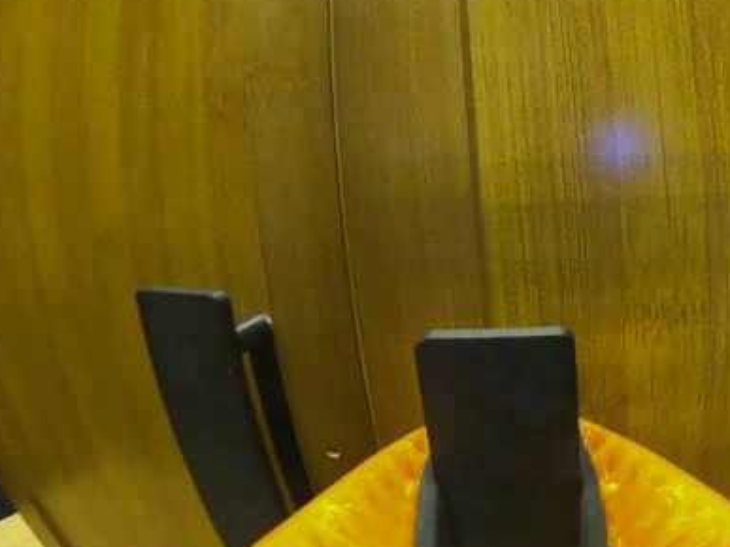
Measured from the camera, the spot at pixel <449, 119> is 0.146 metres away.
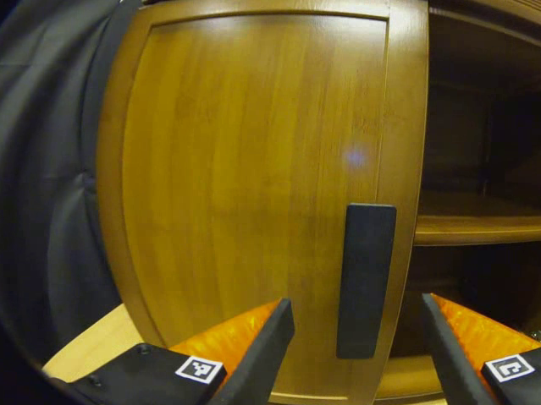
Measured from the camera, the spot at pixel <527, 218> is 0.204 metres away.
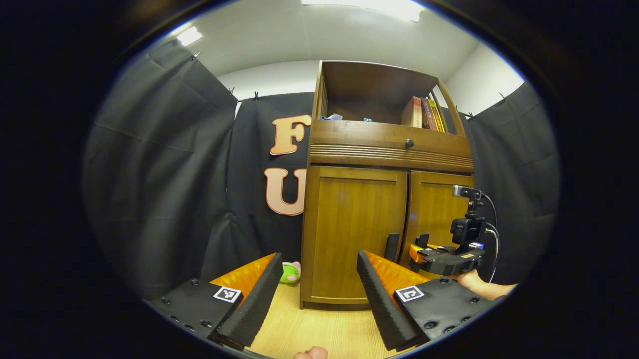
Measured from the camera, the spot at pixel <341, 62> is 0.531 metres away.
